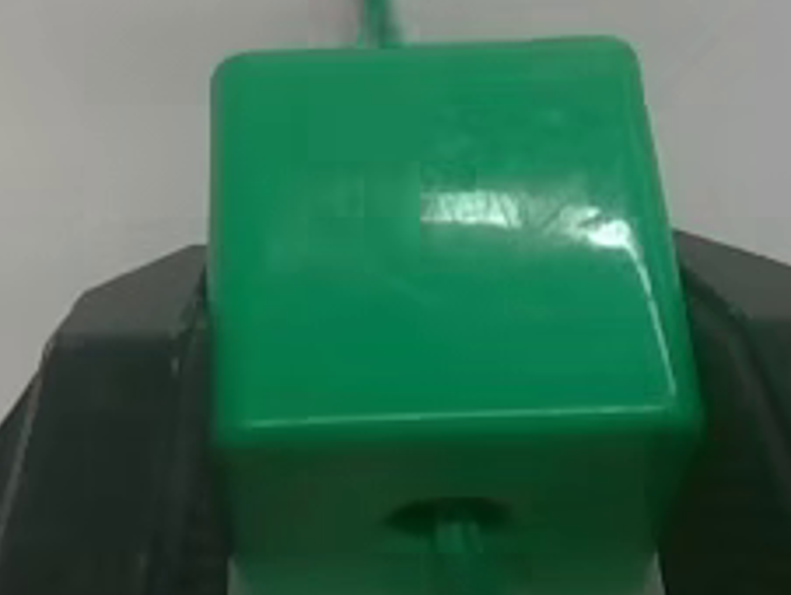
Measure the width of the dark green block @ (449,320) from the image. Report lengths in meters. Best guess: 0.026 m.
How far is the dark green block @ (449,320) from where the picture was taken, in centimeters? About 7.9 cm from the camera.
